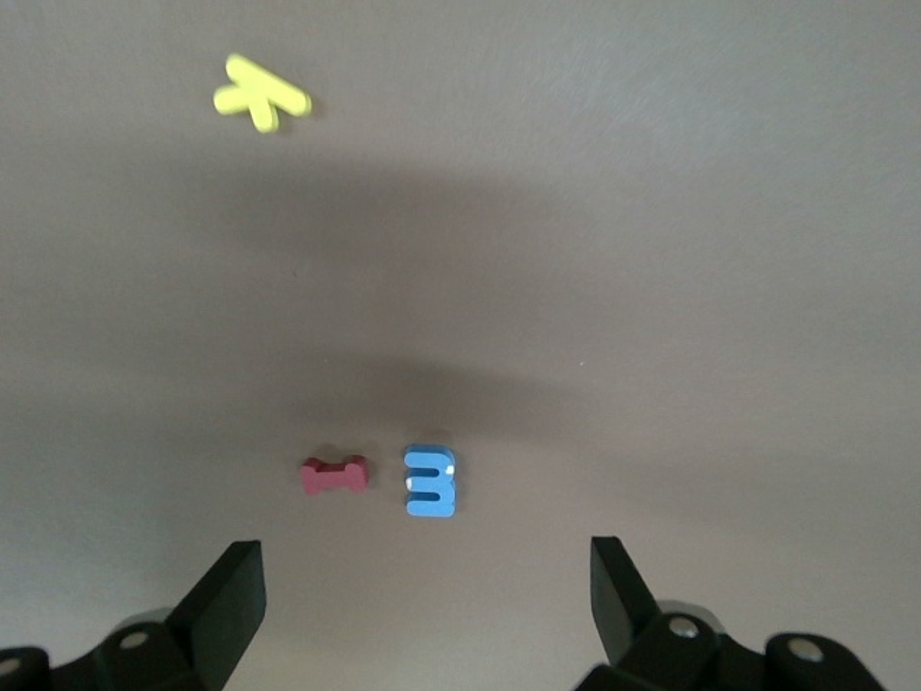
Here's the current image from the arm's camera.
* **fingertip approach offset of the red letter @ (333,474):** 4.2 in.
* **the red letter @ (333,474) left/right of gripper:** Left.
